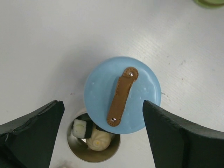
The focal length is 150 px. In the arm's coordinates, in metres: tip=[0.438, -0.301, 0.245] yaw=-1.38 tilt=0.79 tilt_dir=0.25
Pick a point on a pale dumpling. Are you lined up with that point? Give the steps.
Pale dumpling: pixel (101, 140)
Where the gripper would land, going straight down: (104, 96)
Error right in the image ~ -0.014 m
Error up in the image ~ -0.123 m
Image right, in the arm's axes = (cos(yaw), sin(yaw)) = (cos(-1.38), sin(-1.38)) = (0.190, -0.982)
Image up, in the arm's axes = (-sin(yaw), cos(yaw)) = (0.982, 0.190)
Move = error right * image right + error up * image up = -0.014 * (0.190, -0.982) + (-0.123) * (0.982, 0.190) = (-0.123, -0.010) m
New position = tip + move = (0.438, -0.301) + (-0.123, -0.010) = (0.315, -0.311) m
Length of the move = sqrt((-0.123)**2 + (-0.010)**2) = 0.123 m
Lined up (within 0.02 m)? 0.123 >= 0.02, so no
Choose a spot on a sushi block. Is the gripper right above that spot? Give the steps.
Sushi block: pixel (80, 128)
Where the gripper would land, going straight down: (104, 96)
Error right in the image ~ -0.060 m
Error up in the image ~ -0.095 m
Image right, in the arm's axes = (cos(yaw), sin(yaw)) = (cos(-1.38), sin(-1.38)) = (0.190, -0.982)
Image up, in the arm's axes = (-sin(yaw), cos(yaw)) = (0.982, 0.190)
Move = error right * image right + error up * image up = -0.060 * (0.190, -0.982) + (-0.095) * (0.982, 0.190) = (-0.105, 0.041) m
New position = tip + move = (0.438, -0.301) + (-0.105, 0.041) = (0.333, -0.260) m
Length of the move = sqrt((-0.105)**2 + 0.041**2) = 0.113 m
Lined up (within 0.02 m)? 0.113 >= 0.02, so no
